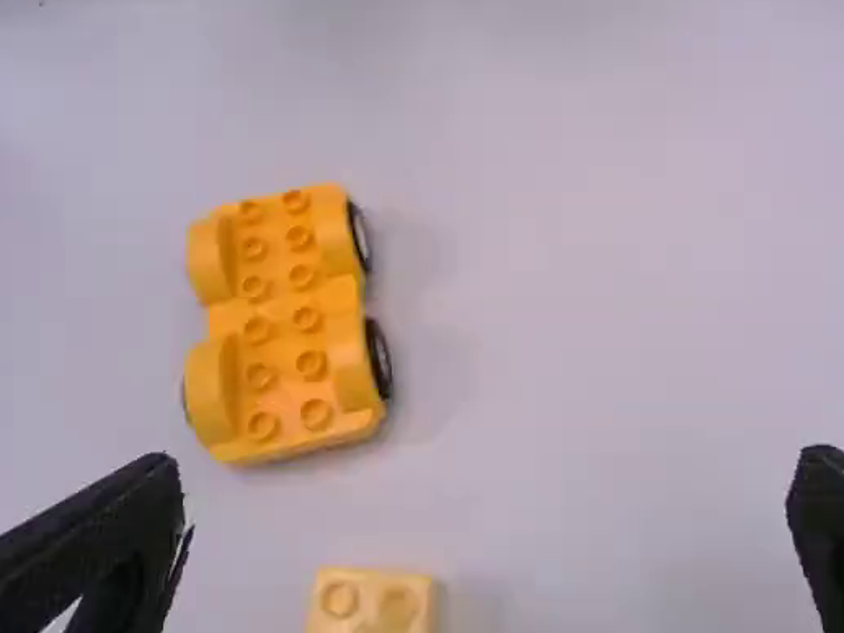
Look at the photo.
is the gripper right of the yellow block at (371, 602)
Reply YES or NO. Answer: YES.
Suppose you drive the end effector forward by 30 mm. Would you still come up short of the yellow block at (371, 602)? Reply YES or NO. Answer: YES.
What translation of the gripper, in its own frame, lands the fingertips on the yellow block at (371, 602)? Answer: Left 31 mm / down 84 mm / forward 41 mm.
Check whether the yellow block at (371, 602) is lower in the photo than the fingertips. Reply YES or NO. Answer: YES.
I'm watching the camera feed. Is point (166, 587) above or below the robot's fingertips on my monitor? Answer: Below.
